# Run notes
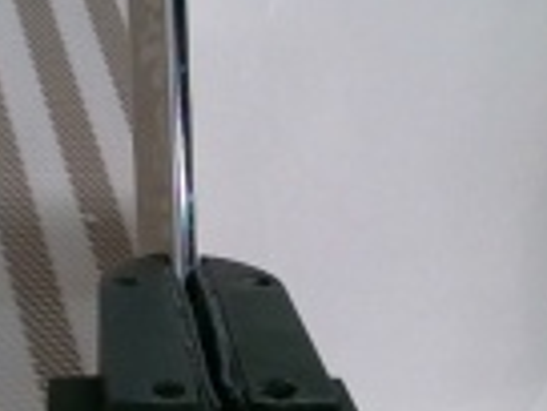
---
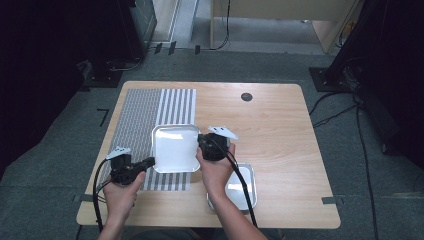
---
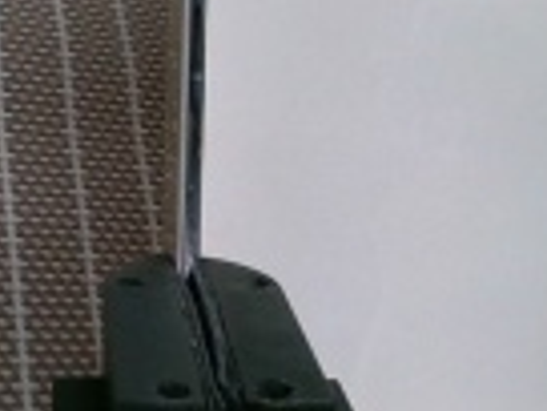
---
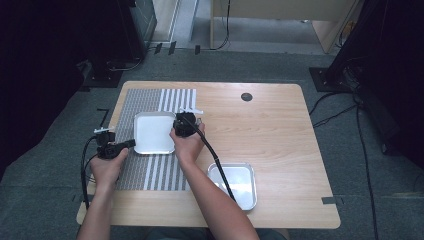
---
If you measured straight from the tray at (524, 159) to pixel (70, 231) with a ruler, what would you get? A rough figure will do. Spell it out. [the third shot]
Nine centimetres
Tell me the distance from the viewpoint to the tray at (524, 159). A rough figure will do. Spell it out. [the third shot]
Seventeen centimetres
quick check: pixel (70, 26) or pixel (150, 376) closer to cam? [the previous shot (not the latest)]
Pixel (150, 376)
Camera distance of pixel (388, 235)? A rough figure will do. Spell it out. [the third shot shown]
Fifteen centimetres
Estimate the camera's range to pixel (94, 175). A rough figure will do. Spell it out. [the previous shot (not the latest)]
Fifteen centimetres
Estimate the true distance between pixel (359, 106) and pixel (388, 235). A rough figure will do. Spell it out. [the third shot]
Two centimetres
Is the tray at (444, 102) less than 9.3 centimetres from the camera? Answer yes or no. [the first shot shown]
No
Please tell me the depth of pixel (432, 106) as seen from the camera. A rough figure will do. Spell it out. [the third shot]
Sixteen centimetres
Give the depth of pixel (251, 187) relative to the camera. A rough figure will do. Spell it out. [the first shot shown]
Fifteen centimetres
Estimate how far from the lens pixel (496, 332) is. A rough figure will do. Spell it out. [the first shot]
Nineteen centimetres
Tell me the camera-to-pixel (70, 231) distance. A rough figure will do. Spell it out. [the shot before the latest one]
Fourteen centimetres
